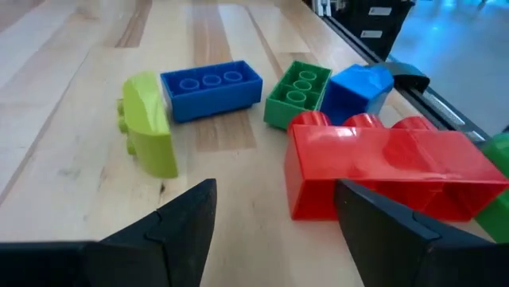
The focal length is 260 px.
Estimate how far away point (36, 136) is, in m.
0.157
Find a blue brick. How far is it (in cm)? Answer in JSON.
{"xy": [209, 90], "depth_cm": 16.6}
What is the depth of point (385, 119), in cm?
19.9
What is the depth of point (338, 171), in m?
0.114
